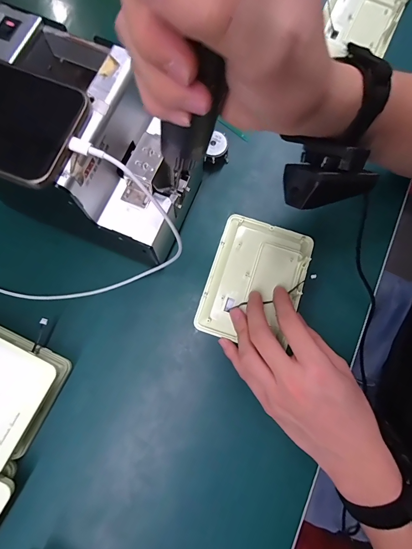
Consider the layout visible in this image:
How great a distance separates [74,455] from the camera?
31.1cm

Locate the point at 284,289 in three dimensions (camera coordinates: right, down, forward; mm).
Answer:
(80, 16, 323)

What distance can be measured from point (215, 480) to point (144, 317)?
17.2 cm

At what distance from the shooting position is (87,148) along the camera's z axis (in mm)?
218

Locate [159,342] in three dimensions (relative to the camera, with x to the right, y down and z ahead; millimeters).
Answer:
(-49, 72, 335)

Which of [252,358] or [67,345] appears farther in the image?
[67,345]

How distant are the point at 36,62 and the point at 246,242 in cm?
24.9

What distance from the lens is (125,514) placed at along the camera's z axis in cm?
29.6

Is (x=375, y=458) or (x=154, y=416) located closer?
(x=375, y=458)

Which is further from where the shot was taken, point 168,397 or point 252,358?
point 168,397

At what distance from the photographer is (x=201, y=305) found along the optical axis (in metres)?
0.338

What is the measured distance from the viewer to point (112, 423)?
1.040 ft

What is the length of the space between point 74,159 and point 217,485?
1.021ft

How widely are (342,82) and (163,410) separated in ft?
1.003

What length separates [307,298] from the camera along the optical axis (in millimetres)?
359

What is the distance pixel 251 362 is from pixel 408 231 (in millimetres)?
1163

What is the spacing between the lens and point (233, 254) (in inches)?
13.55

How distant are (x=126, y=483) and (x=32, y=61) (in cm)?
38.7

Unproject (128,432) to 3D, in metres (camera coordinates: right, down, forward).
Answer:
(-0.077, 0.156, 0.315)

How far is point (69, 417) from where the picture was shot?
32.0 centimetres

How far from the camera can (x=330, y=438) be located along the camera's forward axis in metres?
0.274
